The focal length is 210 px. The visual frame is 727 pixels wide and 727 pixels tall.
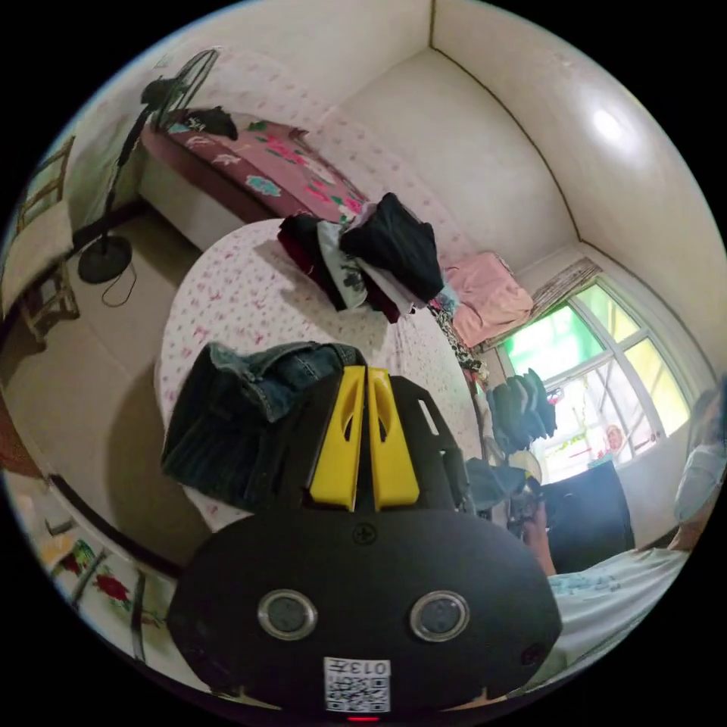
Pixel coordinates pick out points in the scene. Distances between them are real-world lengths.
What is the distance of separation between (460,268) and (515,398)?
2008 millimetres

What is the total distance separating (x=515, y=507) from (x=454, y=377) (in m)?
1.026

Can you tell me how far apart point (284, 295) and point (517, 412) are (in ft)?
4.076

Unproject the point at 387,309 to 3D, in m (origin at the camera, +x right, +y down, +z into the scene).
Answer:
(0.067, -0.200, 0.699)

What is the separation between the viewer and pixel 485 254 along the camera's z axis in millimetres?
2284

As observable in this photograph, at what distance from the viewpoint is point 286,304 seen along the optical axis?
468 millimetres

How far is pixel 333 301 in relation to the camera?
580 mm

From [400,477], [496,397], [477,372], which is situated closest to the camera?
[400,477]

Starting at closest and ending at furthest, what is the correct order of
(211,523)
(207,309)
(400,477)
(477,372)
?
(400,477), (211,523), (207,309), (477,372)

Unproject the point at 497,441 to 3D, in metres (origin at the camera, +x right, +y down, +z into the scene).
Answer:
(0.751, 0.419, 1.052)

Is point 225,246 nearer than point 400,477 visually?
No

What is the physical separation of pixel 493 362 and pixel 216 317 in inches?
96.50

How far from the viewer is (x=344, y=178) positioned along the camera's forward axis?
1.863 meters

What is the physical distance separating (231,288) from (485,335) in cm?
233.5

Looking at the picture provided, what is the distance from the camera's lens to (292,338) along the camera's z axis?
445 mm

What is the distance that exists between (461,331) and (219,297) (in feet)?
7.161

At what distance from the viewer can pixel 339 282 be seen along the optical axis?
1.736ft

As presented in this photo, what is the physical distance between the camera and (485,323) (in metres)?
2.047

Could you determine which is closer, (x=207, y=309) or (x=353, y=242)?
(x=207, y=309)

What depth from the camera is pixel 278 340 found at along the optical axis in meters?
0.414

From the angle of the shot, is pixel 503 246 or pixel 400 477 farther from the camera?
pixel 503 246

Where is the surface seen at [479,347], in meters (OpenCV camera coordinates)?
(1.276, -0.247, 2.225)

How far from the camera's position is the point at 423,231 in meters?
0.603
